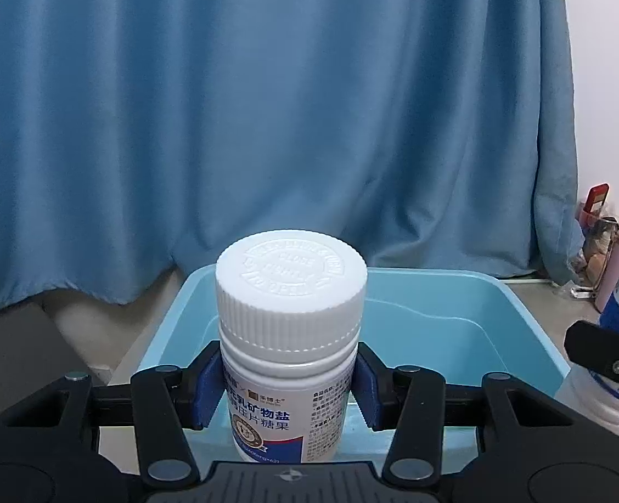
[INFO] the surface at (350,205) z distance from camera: 673mm.
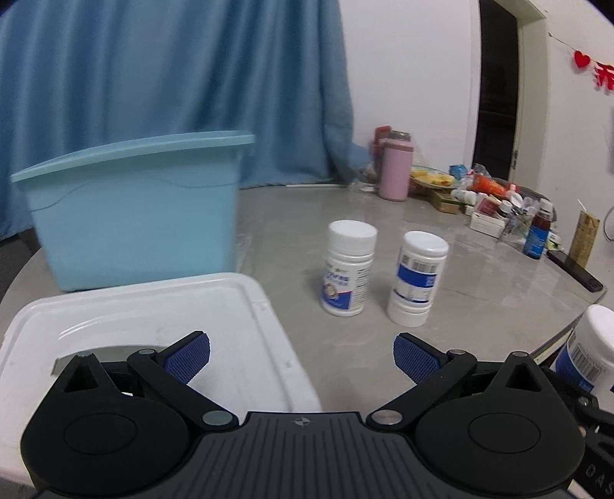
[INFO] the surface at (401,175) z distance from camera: 740mm.
